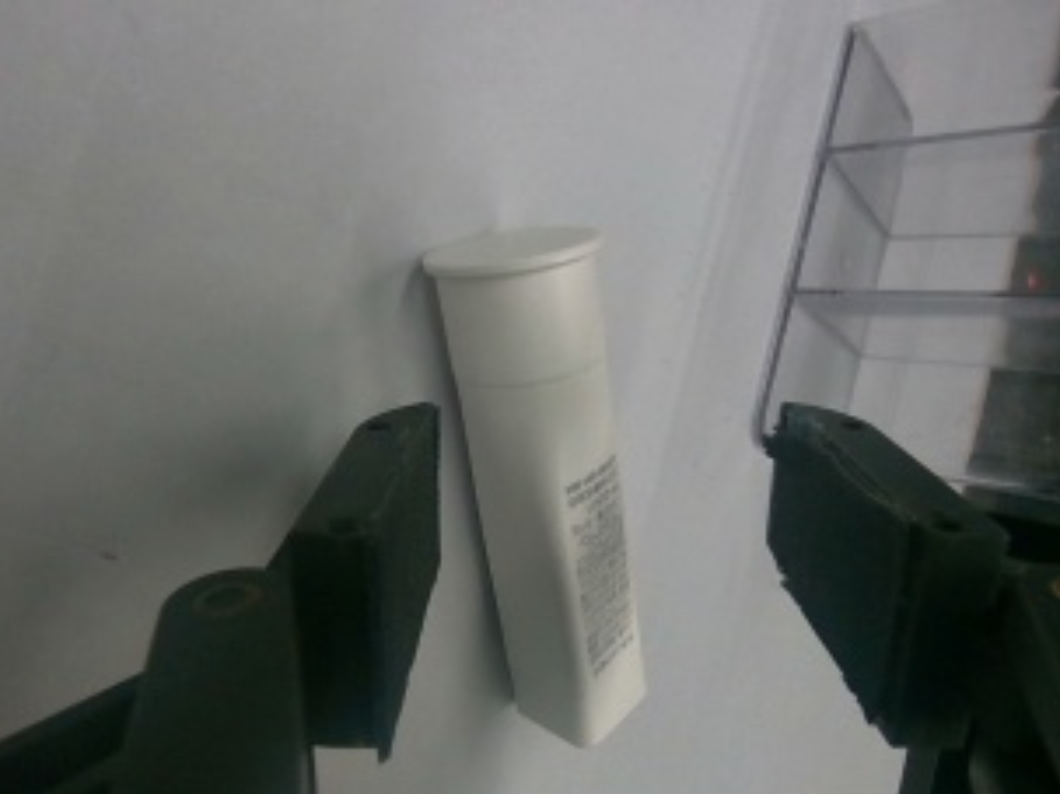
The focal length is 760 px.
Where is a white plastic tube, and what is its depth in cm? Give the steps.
Pixel: (550, 473)
Edges: (478, 496), (621, 480)
Apparent size = √((621 - 478)² + (496 - 480)²) = 144 px
Physical size ≈ 2.4 cm
Distance = focal length · physical size / apparent size = 760 · 2.4 / 144 = 12.7 cm
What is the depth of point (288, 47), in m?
0.101
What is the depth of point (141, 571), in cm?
9.6
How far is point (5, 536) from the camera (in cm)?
8.5
